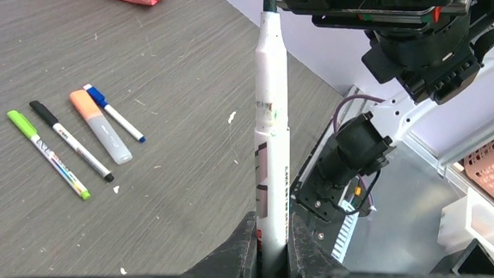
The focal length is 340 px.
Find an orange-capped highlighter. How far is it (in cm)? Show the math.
Position in the image: (84, 104)
Edges: (75, 91), (126, 162)
Apparent span = sqrt((126 - 75)**2 + (162 - 91)**2) = 87 px
Physical span ~ 11.9 cm
Distance = focal length * physical span / apparent span = 340 * 11.9 / 87 = 46.5 cm
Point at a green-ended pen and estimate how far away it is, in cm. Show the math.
Position in the image: (18, 119)
Edges: (11, 111), (89, 197)
Apparent span = sqrt((89 - 11)**2 + (197 - 111)**2) = 116 px
Physical span ~ 14.2 cm
Distance = focal length * physical span / apparent span = 340 * 14.2 / 116 = 41.6 cm
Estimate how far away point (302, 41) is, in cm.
78.1
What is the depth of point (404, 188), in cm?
71.8
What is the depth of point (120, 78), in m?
0.512
